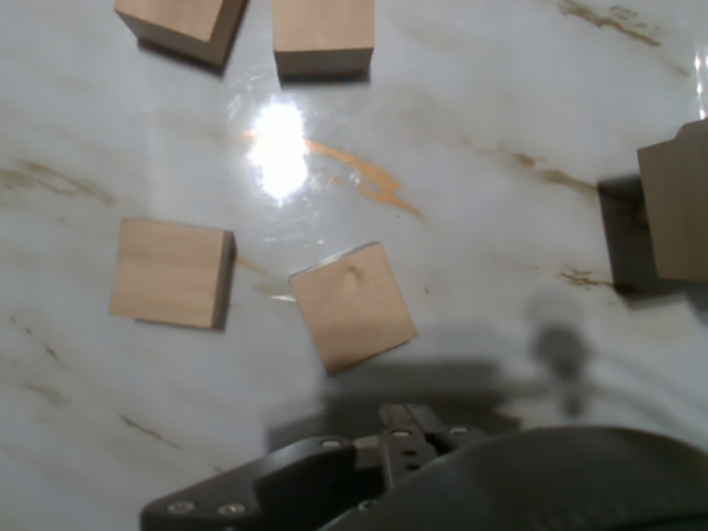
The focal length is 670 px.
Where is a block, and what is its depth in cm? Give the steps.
Pixel: (348, 295)
Endpoints: (332, 258), (374, 356)
Apparent size = √((374 - 332)² + (356 - 258)²) = 107 px
Physical size ≈ 5.1 cm
Distance = focal length × physical size / apparent size = 670 × 5.1 / 107 = 31.9 cm
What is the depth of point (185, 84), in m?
0.368
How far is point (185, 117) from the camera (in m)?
0.369
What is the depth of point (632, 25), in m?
0.364
